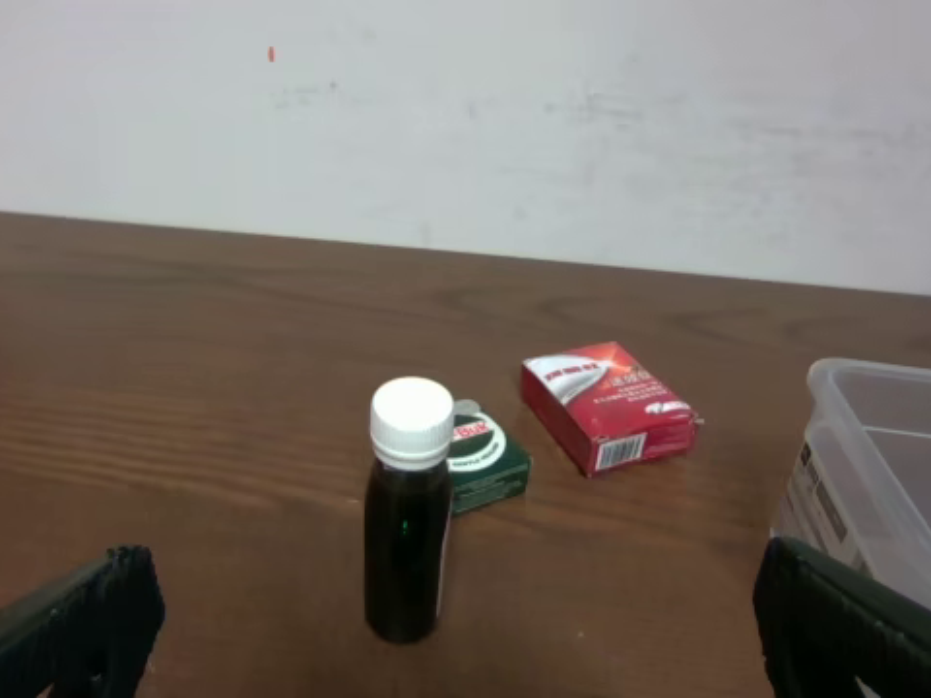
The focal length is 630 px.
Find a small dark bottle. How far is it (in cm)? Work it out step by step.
Position in the image: (410, 410)
Opposite edges: (365, 509), (448, 511)
Size in the image = sqrt((448 - 365)**2 + (511 - 509)**2) = 83 px
True size ~ 3.0 cm
Depth = focal length * true size / size in the image = 630 * 3.0 / 83 = 22.8 cm
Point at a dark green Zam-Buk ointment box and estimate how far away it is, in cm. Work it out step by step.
Position in the image: (487, 458)
Opposite edges: (485, 413), (493, 502)
Size in the image = sqrt((493 - 485)**2 + (502 - 413)**2) = 89 px
True size ~ 4.8 cm
Depth = focal length * true size / size in the image = 630 * 4.8 / 89 = 34.0 cm
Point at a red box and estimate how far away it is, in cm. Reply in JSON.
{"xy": [621, 423], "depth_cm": 34.9}
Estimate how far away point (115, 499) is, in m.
0.320
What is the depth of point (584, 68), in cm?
51.7
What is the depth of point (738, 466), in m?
0.374
